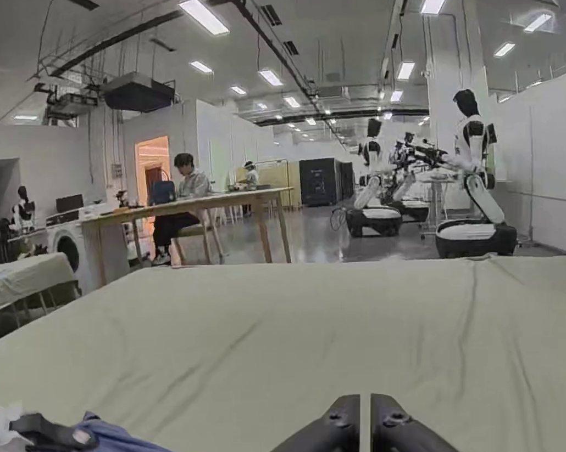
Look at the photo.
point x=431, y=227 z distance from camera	406.0 cm
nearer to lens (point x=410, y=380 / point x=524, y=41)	point x=410, y=380
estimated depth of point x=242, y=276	114.0 cm
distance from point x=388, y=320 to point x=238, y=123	873.1 cm
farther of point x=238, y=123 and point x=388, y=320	point x=238, y=123
